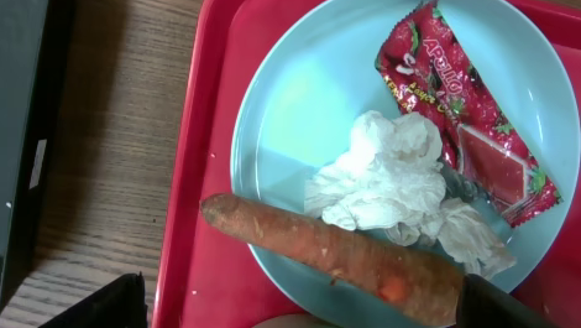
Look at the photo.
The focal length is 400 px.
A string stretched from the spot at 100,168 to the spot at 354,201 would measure 13.0 cm.
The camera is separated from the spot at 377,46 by 20.6 cm.
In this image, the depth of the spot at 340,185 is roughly 19.6 cm.
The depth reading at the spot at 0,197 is 20.5 cm.
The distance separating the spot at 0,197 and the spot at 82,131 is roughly 5.2 cm.
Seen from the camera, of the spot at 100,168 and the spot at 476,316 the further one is the spot at 100,168.
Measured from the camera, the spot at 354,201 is 19.1 cm away.
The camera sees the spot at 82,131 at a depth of 20.5 cm.
